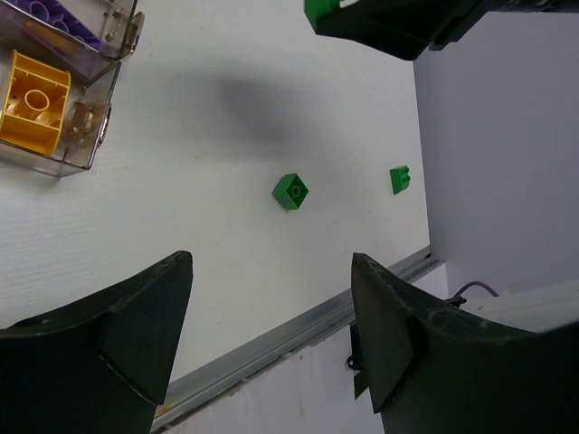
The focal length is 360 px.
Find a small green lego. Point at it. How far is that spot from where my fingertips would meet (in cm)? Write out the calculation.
Where the fingertips would meet: at (269, 260), depth ≈ 14.9 cm
Small green lego: at (399, 174), depth ≈ 63.3 cm
Forward = object depth − fingertip depth = 63.3 − 14.9 = 48.4 cm
Right of the fingertips ≈ 21.4 cm
Down from the fingertips ≈ -10.0 cm
Total distance = √(forward² + right² + down²) = √(48.4² + 21.4² + (-10.0)²) = 53.9 cm
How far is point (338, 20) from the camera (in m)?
0.249
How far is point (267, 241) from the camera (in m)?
0.423
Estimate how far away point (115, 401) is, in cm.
8.3
